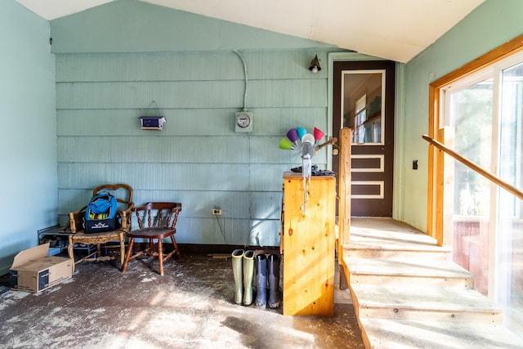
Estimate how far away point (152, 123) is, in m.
3.268
